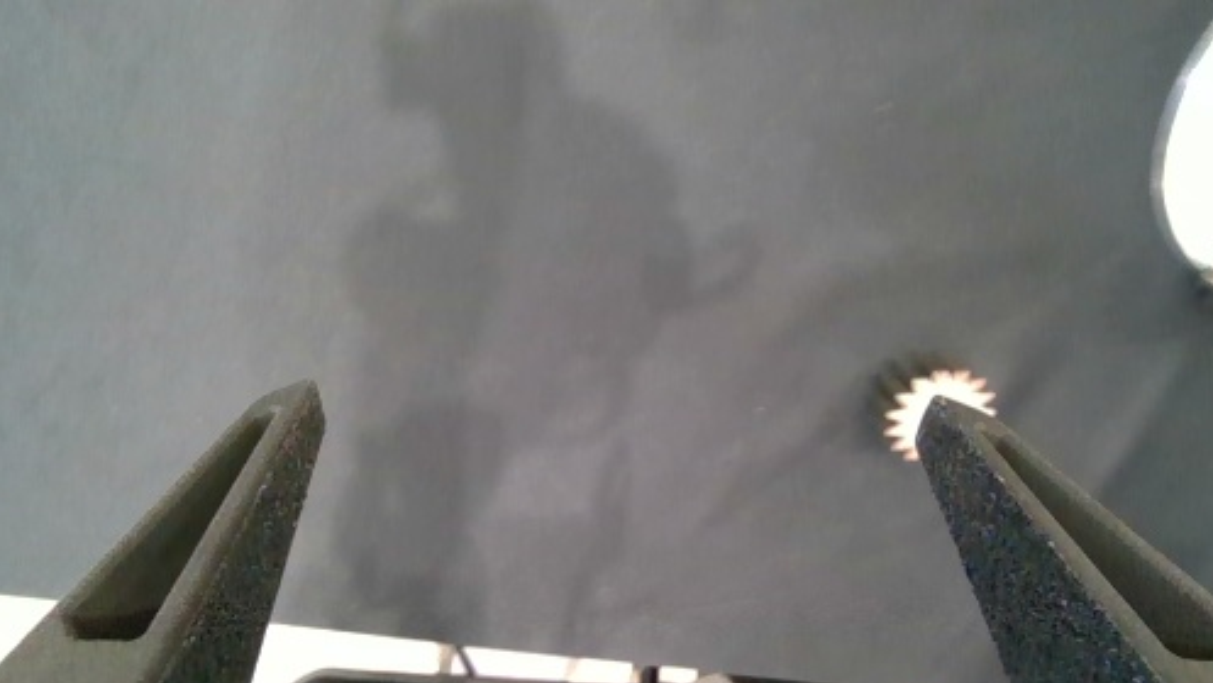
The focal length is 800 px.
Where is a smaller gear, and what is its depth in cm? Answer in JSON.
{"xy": [916, 379], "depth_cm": 32.1}
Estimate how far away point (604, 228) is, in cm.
30.5
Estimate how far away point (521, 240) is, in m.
0.305
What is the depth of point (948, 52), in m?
0.283
